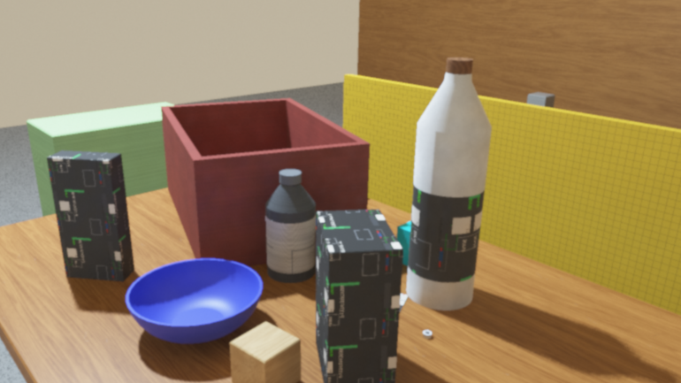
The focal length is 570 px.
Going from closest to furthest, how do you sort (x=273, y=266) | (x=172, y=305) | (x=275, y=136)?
(x=172, y=305) → (x=273, y=266) → (x=275, y=136)

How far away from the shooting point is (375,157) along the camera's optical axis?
1397mm

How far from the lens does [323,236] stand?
1.797ft

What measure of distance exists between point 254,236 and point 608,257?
0.638m

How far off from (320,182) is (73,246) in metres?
0.354

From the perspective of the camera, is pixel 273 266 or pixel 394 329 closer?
pixel 394 329

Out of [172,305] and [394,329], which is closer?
[394,329]

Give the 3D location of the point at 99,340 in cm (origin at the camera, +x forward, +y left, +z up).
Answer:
(65.0, 27.9, -17.3)

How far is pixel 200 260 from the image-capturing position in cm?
74.0

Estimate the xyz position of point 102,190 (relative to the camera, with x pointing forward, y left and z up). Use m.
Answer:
(0.736, 0.313, 0.001)

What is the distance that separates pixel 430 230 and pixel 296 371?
238 mm

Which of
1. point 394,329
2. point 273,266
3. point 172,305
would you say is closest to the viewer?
point 394,329

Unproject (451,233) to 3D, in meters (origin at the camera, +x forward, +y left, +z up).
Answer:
(0.694, -0.135, -0.051)

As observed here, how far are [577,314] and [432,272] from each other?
0.194m

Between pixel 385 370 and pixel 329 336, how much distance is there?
71mm

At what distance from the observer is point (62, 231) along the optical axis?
2.505 feet

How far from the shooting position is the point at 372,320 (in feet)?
1.770

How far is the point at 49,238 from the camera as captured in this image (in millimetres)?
908

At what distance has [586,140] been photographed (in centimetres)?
100.4

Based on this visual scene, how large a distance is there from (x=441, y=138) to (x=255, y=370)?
32.8cm

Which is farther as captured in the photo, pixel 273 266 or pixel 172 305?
pixel 273 266

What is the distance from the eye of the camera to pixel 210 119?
110.8cm

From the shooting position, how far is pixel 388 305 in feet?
1.760
